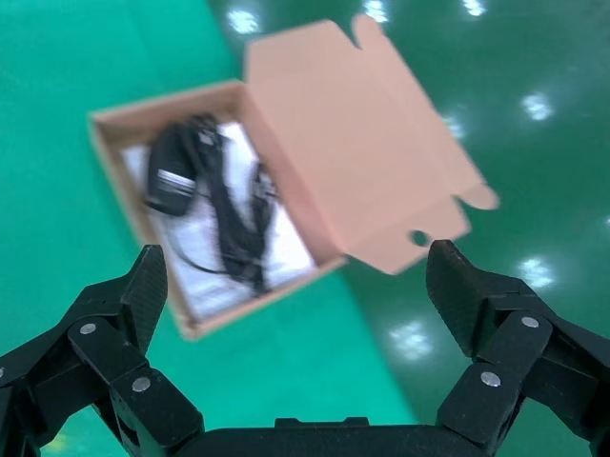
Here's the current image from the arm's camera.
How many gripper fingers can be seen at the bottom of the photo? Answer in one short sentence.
There are two gripper fingers.
Tell me the distance from the viewpoint to the spot at (568, 75).
0.803 metres.
Pick the farther one: the spot at (552, 93) or the spot near (169, 167).
The spot at (552, 93).
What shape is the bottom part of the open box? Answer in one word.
Rectangular
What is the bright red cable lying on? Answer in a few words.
The cable is black, on white paper.
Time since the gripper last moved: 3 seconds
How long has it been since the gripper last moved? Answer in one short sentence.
It has been 3 seconds since the gripper last moved.
